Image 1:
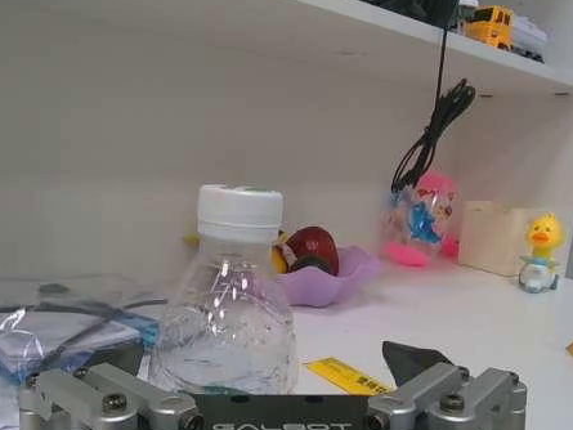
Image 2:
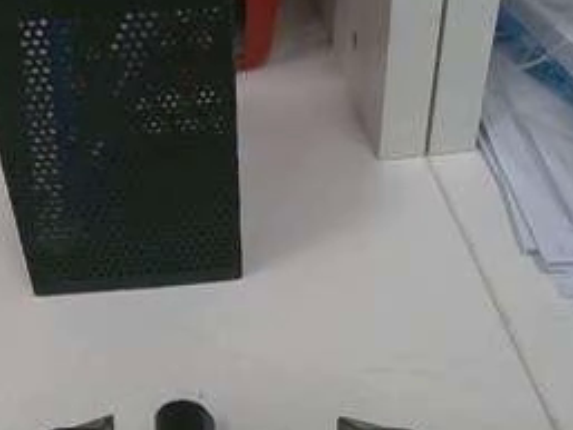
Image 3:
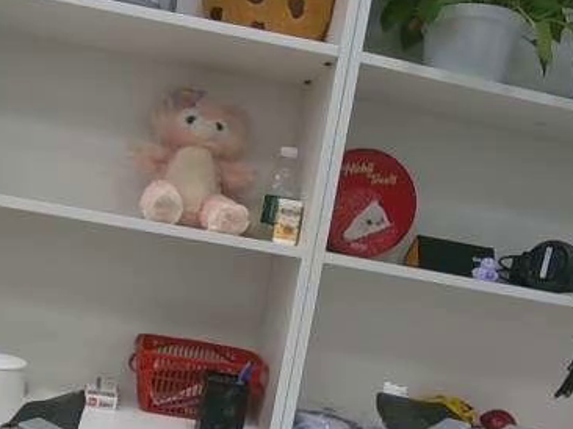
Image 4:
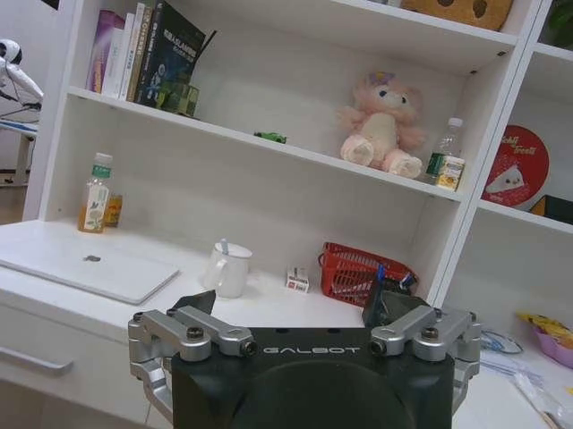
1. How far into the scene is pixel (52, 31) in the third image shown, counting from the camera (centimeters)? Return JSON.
{"estimate_cm": 114}
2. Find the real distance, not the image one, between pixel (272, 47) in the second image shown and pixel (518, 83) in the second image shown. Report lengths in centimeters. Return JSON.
{"estimate_cm": 12}
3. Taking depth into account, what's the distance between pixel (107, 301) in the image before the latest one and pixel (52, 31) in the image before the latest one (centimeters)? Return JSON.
{"estimate_cm": 54}
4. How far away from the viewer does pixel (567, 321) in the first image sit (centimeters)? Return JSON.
{"estimate_cm": 68}
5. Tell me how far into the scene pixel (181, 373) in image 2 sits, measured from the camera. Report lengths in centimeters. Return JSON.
{"estimate_cm": 26}
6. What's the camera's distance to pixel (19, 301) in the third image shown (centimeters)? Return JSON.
{"estimate_cm": 117}
